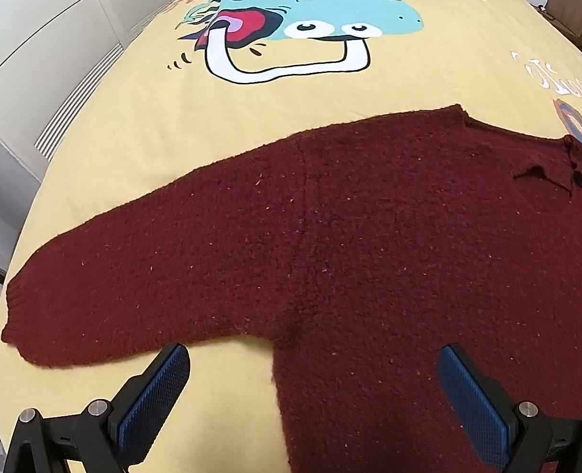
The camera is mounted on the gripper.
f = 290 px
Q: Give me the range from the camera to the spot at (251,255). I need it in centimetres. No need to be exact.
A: 20 centimetres
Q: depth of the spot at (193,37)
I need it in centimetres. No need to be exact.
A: 43 centimetres
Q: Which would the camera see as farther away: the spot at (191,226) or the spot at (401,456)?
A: the spot at (191,226)
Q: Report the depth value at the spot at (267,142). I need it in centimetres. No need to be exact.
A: 26 centimetres
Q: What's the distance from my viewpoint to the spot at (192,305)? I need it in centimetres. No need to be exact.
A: 19 centimetres
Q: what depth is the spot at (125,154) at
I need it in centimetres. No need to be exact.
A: 30 centimetres
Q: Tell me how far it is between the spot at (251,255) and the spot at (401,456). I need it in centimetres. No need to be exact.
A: 17 centimetres
